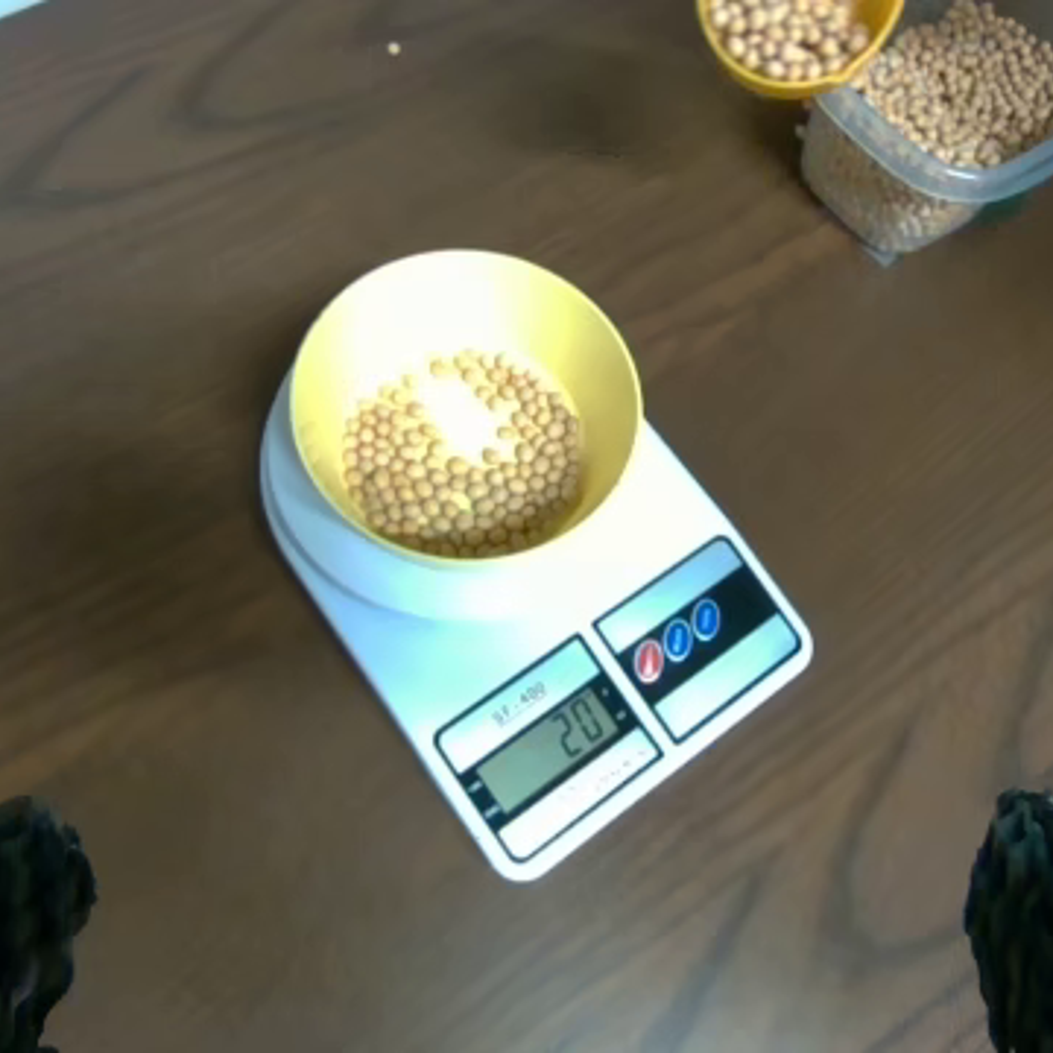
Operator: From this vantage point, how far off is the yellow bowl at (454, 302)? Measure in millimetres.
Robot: roughly 358 mm
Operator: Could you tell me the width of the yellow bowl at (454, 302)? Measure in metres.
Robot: roughly 0.117 m
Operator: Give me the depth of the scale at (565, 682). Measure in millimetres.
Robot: roughly 353 mm
